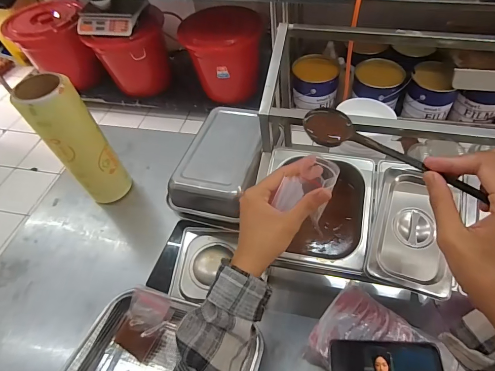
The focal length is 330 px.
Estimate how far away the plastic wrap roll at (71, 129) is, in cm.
70.5
